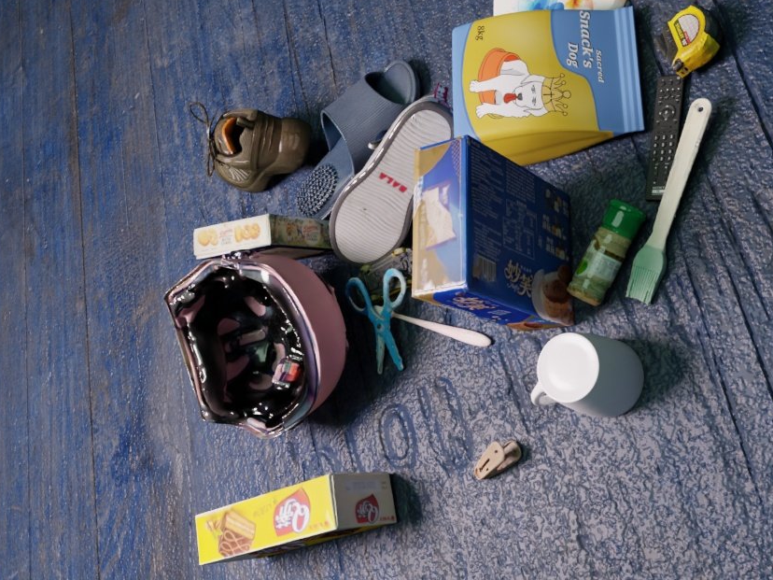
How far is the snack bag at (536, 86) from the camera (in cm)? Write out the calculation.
Opposite edges: (452, 86), (640, 86)
Real span across the view ≈ 21.2 cm
Apparent span = 640 − 452 = 188 px
Focal length ≈ 860 px
Distance from the camera = focal length × real span / apparent span = 860 × 21.2 / 188 = 97.0 cm
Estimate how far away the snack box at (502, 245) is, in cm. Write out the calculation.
Opposite edges: (479, 141), (479, 318)
Real span across the view ≈ 18.3 cm
Apparent span = 318 − 141 = 177 px
Distance from the camera = focal length × real span / apparent span = 860 × 18.3 / 177 = 88.9 cm
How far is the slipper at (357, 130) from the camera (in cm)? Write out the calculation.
Opposite edges: (411, 66), (299, 214)
Real span across the view ≈ 24.9 cm
Apparent span = √((411 − 299)² + (214 − 66)²) = 186 px
Distance from the camera = focal length × real span / apparent span = 860 × 24.9 / 186 = 115.1 cm
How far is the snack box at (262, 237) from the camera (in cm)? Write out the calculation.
Opposite edges: (193, 237), (328, 235)
Real span across the view ≈ 18.0 cm
Apparent span = √((328 − 193)² + (237 − 235)²) = 135 px
Distance from the camera = focal length × real span / apparent span = 860 × 18.0 / 135 = 114.7 cm
